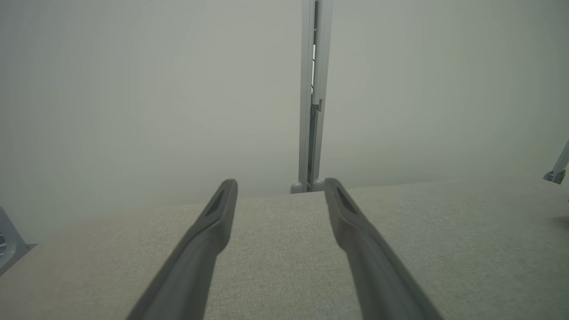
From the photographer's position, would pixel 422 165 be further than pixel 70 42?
Yes

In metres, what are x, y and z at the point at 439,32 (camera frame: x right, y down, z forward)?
(0.429, -0.382, 0.589)

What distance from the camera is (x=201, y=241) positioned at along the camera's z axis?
0.227ft

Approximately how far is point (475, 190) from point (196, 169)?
2.310 feet

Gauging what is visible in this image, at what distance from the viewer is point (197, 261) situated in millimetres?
63

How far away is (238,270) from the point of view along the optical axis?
0.26 m

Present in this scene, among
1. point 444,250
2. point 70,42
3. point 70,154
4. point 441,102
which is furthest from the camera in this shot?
point 441,102

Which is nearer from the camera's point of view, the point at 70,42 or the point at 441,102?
the point at 70,42

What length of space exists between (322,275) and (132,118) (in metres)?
0.62

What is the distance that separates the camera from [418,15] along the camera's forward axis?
56.6cm

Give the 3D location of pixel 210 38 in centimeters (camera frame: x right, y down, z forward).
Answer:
(-18.8, -32.3, 53.0)

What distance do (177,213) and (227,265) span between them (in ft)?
0.56

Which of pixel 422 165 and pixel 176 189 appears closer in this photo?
pixel 176 189

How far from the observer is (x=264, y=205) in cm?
39.5

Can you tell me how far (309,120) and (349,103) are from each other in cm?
13.0

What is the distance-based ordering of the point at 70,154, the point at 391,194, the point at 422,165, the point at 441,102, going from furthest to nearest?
the point at 422,165 → the point at 441,102 → the point at 70,154 → the point at 391,194

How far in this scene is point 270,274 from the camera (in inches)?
9.76

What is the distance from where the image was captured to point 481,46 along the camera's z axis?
614 millimetres

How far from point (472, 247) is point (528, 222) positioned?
154 millimetres

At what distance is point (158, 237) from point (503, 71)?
40.25 inches

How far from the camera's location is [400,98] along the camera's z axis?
0.66m

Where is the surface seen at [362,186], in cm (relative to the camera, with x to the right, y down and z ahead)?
(27.5, 6.2, 77.6)

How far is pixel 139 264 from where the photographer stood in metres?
0.27
